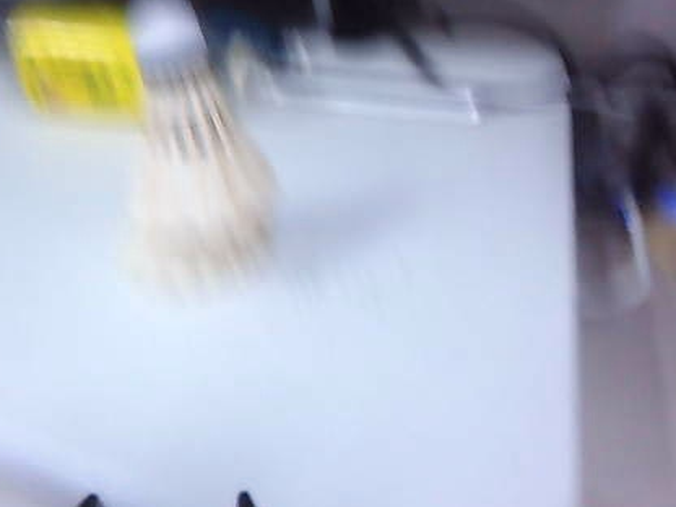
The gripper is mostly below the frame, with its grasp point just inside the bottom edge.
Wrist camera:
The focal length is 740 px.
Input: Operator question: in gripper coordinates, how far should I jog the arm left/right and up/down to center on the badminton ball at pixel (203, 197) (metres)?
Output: 0.010 metres to the left, 0.058 metres down.
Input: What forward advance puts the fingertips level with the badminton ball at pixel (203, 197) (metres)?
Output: 0.178 metres.
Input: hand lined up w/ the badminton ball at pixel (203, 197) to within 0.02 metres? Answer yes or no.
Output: No.
